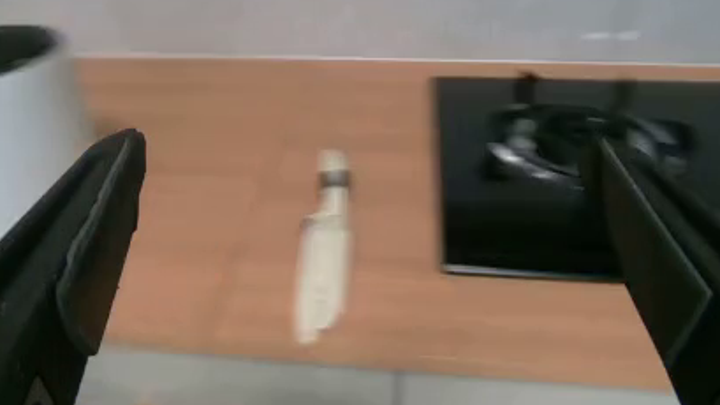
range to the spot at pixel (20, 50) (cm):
48.5
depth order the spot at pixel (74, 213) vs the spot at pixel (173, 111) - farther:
spot at pixel (173, 111)
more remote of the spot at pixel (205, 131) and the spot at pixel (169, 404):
spot at pixel (205, 131)
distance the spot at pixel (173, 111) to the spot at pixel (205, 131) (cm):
6.9
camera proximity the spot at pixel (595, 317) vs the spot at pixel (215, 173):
spot at pixel (595, 317)
